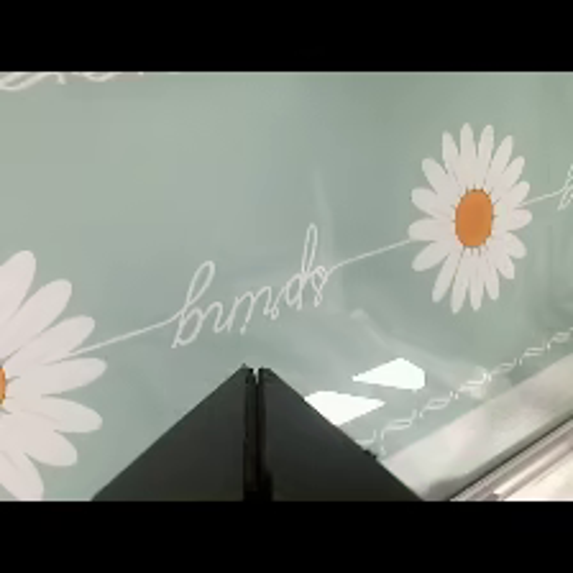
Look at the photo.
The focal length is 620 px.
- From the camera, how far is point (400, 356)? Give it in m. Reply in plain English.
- Around 0.373 meters.
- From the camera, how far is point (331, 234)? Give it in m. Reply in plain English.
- Around 0.331 meters.
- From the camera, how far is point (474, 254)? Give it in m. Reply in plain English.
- Around 0.398 meters.
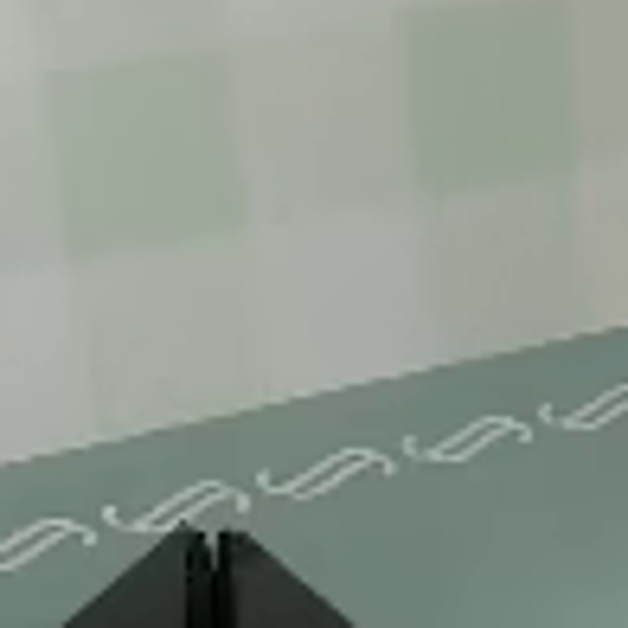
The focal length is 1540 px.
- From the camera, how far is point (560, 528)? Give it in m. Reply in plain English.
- Around 0.367 meters.
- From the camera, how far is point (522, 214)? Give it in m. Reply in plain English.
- Around 0.349 meters.
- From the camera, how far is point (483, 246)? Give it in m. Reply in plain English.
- Around 0.347 meters.
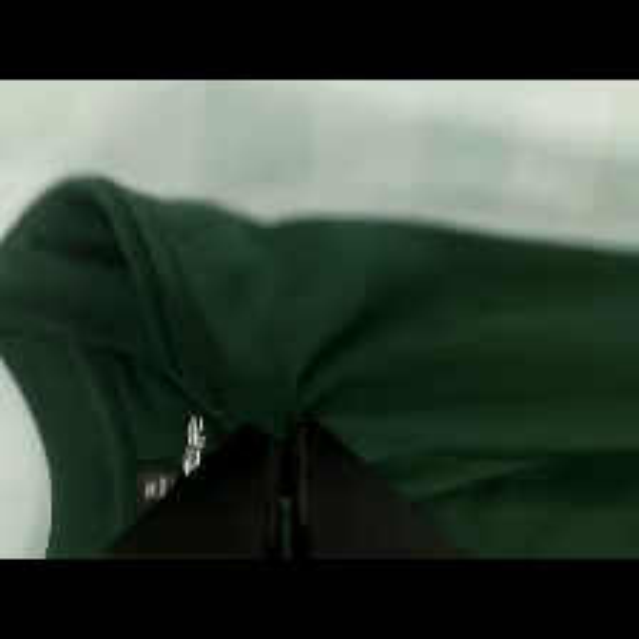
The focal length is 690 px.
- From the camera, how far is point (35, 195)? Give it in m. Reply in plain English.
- Around 0.217 meters.
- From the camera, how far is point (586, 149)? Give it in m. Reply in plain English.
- Around 0.252 meters.
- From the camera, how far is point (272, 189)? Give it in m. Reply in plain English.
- Around 0.233 meters.
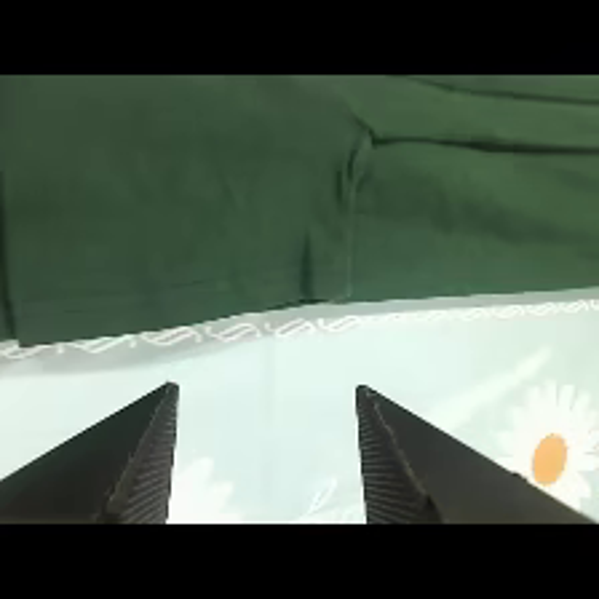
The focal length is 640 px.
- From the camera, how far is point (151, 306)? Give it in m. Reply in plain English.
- Around 0.318 meters.
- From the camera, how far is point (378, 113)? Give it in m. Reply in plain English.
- Around 0.370 meters.
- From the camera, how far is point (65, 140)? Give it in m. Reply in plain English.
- Around 0.293 meters.
